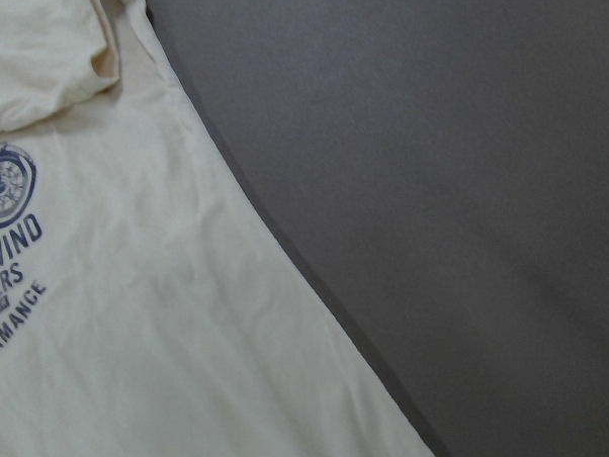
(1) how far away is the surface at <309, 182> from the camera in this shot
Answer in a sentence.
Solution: The surface at <309, 182> appears at a camera distance of 238 millimeters.
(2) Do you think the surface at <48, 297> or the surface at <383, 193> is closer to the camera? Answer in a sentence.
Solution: For the surface at <48, 297> versus the surface at <383, 193>, closer to the camera is the surface at <383, 193>.
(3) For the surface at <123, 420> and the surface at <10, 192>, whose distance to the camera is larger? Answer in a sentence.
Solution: Given the surface at <123, 420> and the surface at <10, 192>, the farther one from the lens is the surface at <10, 192>.
